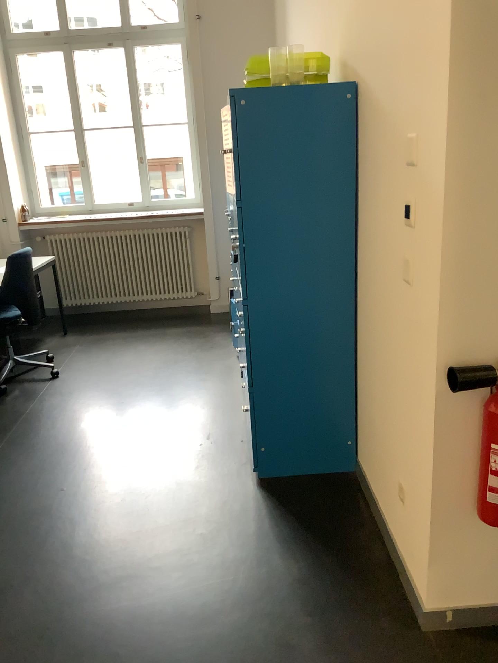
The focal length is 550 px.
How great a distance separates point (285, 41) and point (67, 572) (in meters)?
3.51

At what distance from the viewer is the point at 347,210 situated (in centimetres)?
232

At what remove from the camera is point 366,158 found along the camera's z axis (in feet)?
6.86

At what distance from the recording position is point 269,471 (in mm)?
2646

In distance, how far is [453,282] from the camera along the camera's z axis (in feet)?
4.77

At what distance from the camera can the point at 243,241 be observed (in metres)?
2.35

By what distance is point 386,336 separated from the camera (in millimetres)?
2049

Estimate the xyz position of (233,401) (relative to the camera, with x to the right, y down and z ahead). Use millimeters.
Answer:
(-92, 492, 3508)

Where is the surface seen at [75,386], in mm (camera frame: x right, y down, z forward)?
(-1222, 437, 3906)

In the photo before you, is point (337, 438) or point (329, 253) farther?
point (337, 438)

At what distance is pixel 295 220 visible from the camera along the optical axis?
2.32m

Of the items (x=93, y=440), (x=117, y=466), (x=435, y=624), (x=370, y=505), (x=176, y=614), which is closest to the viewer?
(x=435, y=624)

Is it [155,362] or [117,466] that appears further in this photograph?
[155,362]

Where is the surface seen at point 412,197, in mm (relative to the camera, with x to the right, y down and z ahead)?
(484, -375, 1624)

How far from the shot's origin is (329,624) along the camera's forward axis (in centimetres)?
182

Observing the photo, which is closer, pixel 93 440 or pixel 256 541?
pixel 256 541

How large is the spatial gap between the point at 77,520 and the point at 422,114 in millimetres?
2097

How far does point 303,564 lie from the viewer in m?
2.08

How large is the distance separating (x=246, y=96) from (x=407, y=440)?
1444 mm

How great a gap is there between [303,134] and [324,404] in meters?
1.20

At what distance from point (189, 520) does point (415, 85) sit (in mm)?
1881

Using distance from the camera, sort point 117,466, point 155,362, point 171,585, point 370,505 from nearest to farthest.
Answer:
point 171,585 < point 370,505 < point 117,466 < point 155,362

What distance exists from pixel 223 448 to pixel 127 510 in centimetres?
66
